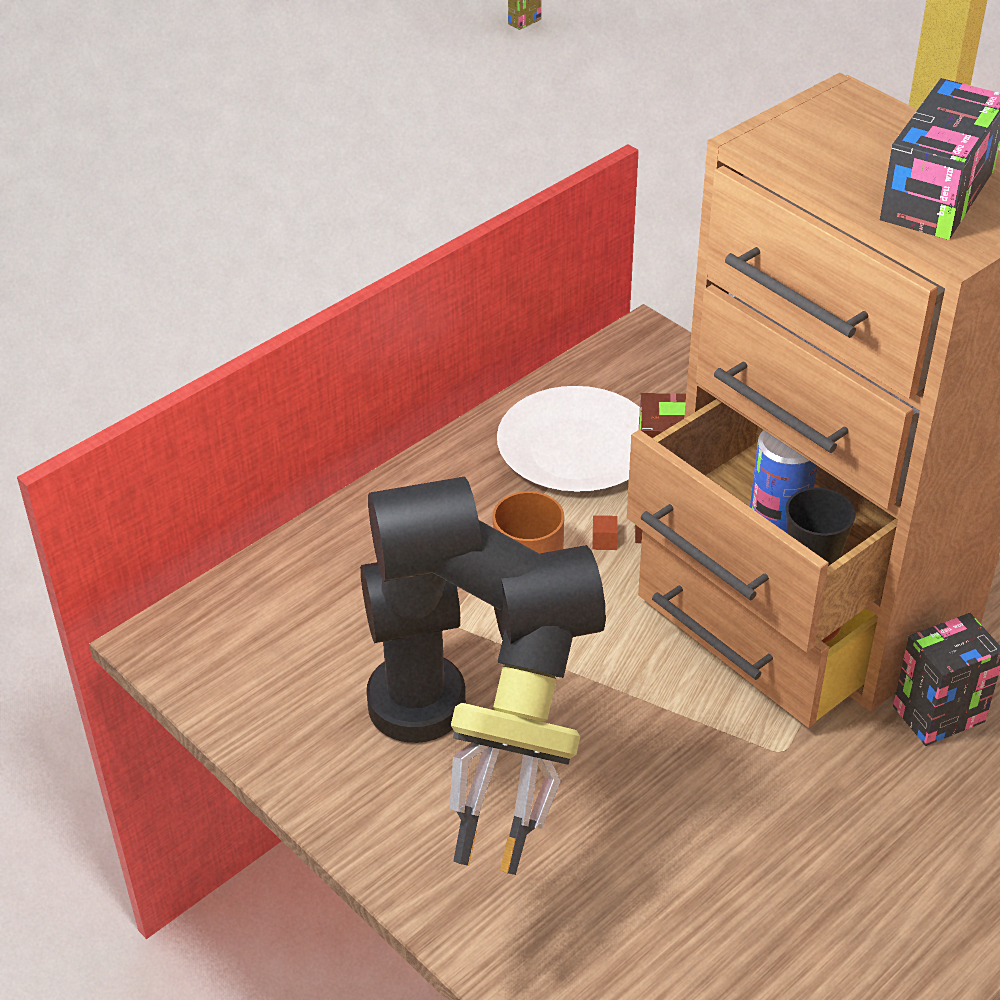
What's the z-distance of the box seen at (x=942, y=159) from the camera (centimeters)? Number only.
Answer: 156
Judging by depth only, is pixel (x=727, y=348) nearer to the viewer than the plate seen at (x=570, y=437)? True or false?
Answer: true
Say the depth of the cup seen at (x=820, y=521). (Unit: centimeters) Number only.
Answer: 190
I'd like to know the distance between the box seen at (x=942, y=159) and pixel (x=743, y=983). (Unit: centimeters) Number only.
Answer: 81
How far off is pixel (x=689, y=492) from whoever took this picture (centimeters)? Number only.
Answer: 185
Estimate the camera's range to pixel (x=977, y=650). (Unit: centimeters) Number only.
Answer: 187
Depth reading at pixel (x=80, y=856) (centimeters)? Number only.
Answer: 262
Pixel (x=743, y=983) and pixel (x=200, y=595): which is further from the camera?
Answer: pixel (x=200, y=595)
